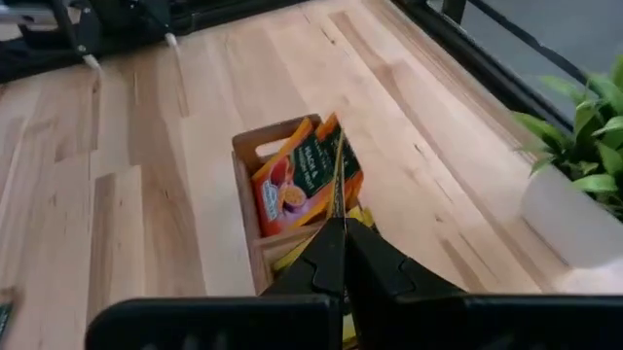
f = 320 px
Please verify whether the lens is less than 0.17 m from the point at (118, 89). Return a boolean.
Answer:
False
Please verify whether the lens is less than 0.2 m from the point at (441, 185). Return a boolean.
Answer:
False
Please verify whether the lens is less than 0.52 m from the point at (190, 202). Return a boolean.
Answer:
True
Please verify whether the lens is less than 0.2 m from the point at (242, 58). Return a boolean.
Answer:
False
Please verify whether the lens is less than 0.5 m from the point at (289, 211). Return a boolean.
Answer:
True
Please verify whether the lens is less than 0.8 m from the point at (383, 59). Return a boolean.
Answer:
True
